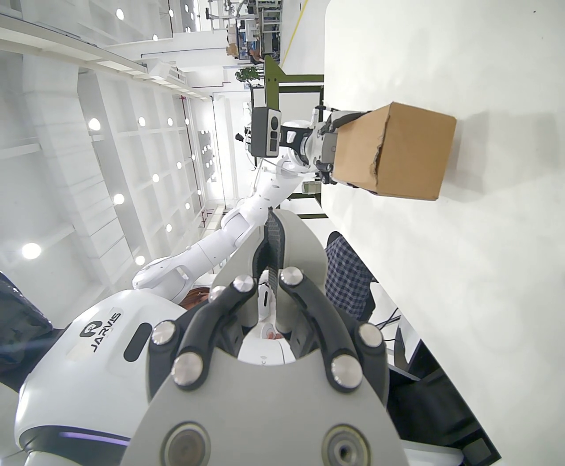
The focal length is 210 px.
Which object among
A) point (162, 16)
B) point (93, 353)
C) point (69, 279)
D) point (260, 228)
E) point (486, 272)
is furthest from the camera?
point (162, 16)

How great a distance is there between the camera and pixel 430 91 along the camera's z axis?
0.243 meters

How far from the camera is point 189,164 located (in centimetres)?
664.9

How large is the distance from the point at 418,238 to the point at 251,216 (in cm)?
37.8

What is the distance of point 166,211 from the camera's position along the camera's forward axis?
221.59 inches

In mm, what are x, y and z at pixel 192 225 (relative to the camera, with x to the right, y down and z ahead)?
(-2748, 113, 6639)

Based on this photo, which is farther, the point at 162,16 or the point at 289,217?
the point at 162,16

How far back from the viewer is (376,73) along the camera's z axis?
0.348m

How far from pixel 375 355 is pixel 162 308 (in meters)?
0.449

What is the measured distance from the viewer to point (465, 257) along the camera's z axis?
0.219 meters

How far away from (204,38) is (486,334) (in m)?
5.703

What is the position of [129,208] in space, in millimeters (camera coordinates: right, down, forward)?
(-3309, -297, 4513)

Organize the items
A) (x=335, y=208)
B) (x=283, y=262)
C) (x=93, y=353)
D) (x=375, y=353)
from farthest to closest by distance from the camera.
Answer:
(x=335, y=208), (x=93, y=353), (x=283, y=262), (x=375, y=353)

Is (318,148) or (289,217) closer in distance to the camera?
(289,217)

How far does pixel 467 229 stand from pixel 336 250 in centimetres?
55.8

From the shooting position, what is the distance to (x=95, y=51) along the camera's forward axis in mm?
3239

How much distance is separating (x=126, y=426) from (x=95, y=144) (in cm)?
554.1

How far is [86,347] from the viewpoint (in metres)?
0.292

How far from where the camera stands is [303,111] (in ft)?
3.508

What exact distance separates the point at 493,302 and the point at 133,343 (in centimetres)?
48.5

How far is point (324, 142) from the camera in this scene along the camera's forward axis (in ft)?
0.963

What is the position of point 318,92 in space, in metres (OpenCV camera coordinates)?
(0.190, -0.630, 1.007)

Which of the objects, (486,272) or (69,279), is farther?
(69,279)
